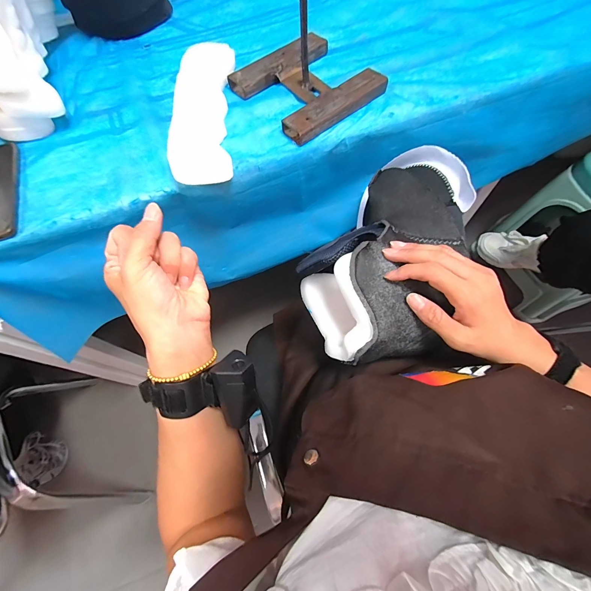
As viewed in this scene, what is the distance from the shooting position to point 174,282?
0.276 m

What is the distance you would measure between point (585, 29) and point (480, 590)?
0.736m

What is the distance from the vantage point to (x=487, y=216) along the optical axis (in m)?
1.014

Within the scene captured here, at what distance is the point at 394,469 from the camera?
200 millimetres

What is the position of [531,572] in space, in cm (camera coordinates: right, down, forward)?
(12.1, 14.2, 15.2)

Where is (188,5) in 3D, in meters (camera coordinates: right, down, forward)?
(-0.195, -0.532, 0.546)

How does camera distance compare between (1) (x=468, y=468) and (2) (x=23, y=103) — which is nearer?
(1) (x=468, y=468)

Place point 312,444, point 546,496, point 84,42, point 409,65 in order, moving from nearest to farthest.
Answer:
1. point 546,496
2. point 312,444
3. point 409,65
4. point 84,42

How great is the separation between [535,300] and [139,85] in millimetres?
1213

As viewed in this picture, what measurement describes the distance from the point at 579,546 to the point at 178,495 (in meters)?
0.292

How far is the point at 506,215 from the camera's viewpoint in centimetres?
98.9

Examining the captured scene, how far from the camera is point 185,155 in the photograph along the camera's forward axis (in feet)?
1.188

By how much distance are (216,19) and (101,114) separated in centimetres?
28.2

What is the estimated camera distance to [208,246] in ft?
1.544

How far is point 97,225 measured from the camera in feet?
1.231

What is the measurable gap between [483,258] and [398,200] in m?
0.797

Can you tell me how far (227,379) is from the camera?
254mm

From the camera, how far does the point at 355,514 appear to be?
0.189m

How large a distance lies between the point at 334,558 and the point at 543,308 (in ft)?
3.827

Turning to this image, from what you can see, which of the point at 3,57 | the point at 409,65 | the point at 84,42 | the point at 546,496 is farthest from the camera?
the point at 84,42

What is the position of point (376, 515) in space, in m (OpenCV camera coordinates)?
(0.048, 0.132, 0.178)

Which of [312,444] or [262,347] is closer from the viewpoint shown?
[312,444]

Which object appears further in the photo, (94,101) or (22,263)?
(94,101)
